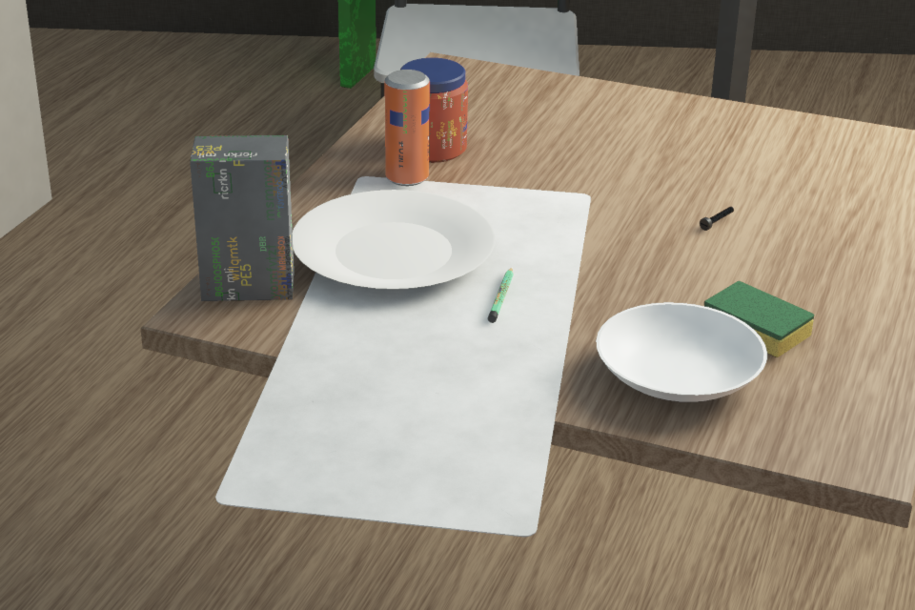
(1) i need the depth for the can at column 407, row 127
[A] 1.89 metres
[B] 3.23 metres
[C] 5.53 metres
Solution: [A]
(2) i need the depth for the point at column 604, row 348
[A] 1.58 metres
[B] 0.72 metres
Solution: [A]
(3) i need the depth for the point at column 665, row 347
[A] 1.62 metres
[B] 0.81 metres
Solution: [A]
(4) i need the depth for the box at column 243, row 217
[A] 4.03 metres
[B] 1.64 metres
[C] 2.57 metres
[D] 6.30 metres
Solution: [B]
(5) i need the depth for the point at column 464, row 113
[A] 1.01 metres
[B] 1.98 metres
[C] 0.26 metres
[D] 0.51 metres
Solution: [B]
